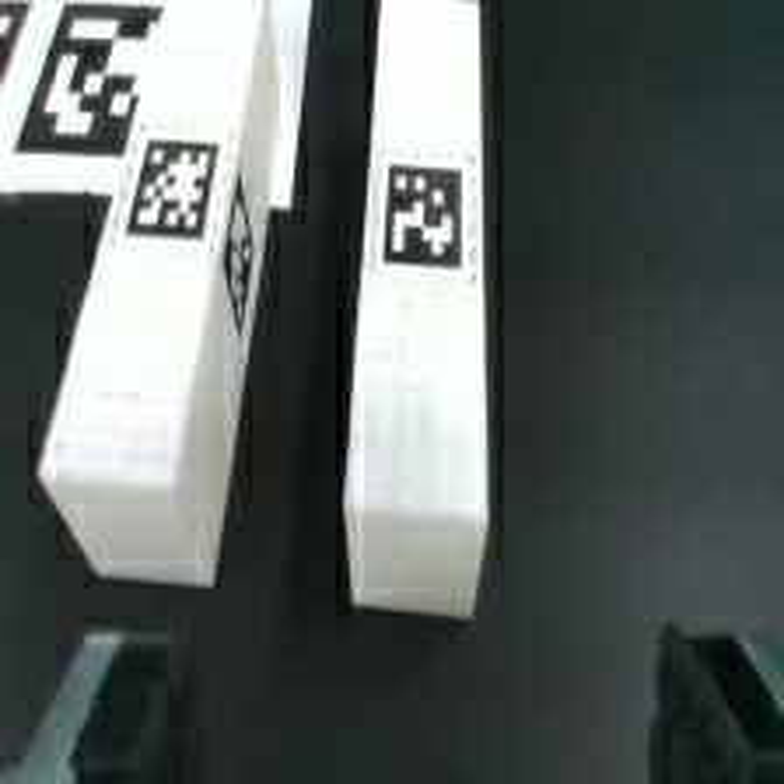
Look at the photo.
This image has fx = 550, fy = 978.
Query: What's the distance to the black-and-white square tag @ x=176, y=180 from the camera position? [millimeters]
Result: Roughly 148 millimeters.
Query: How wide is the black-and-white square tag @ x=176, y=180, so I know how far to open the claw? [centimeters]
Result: It measures about 1.9 centimeters.
